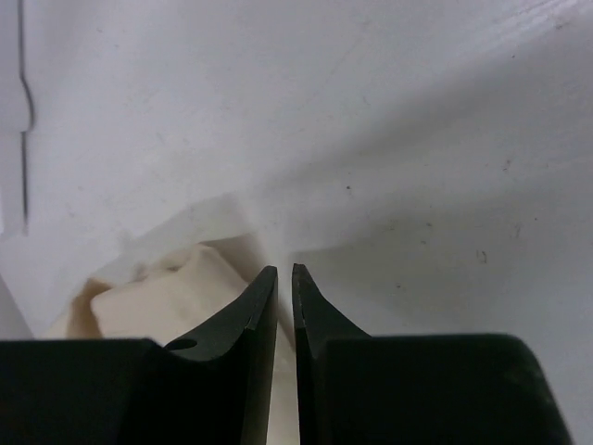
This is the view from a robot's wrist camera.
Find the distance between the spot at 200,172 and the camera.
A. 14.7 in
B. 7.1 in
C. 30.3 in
B

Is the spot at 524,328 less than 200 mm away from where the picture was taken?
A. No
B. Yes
B

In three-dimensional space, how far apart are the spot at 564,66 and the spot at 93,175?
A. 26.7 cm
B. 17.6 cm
A

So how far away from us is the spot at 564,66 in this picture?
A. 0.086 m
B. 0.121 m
A

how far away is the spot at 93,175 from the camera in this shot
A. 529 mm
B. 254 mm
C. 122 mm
B

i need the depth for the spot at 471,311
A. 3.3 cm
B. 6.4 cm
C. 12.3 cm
C

